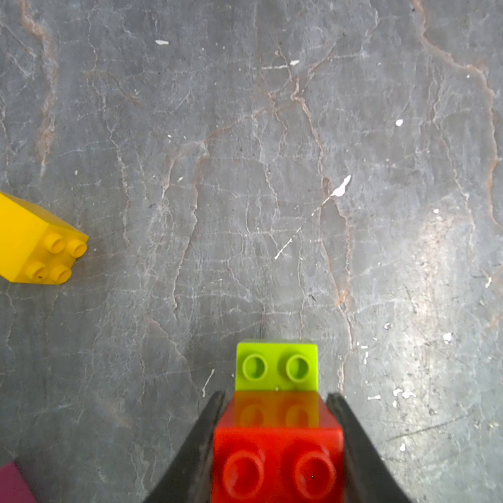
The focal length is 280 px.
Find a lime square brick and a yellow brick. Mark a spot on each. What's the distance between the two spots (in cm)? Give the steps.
Lime square brick: pixel (277, 365), depth: about 10.5 cm
Yellow brick: pixel (11, 234), depth: about 14.2 cm
Offset in the image plane: about 14.2 cm
Depth offset = 14.2 - 10.5 = 3.7 cm
Total distance = sqrt(offset in the image plane^2 + depth offset^2) = sqrt(14.2^2 + 3.7^2) = 14.7 cm
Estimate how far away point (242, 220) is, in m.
0.175
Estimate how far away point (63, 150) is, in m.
0.181
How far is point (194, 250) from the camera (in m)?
0.173
